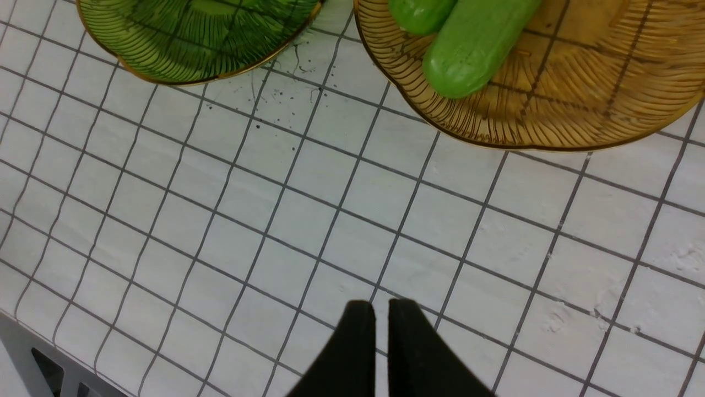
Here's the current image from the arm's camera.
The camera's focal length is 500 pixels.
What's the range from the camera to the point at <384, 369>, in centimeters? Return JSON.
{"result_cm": 34.2}
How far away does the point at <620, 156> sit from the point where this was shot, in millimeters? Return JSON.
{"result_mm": 322}
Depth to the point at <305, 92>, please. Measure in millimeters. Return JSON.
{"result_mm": 387}
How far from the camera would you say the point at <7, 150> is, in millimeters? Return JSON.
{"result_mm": 468}
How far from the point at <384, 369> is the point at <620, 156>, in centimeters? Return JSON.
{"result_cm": 20.9}
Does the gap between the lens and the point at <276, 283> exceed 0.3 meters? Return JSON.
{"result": true}
